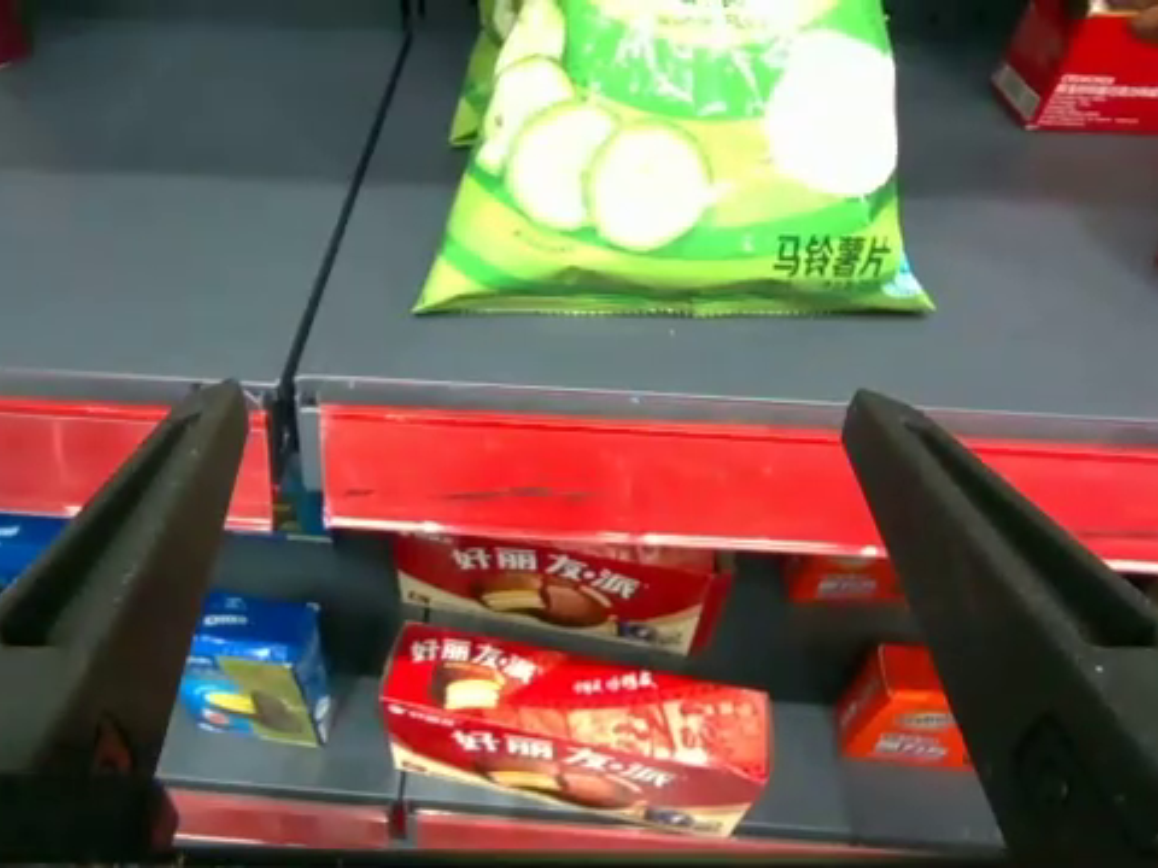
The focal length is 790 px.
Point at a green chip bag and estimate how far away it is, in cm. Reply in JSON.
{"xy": [667, 157], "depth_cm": 24.2}
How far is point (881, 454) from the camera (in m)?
0.110
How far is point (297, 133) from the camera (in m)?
0.369
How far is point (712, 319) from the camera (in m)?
0.275
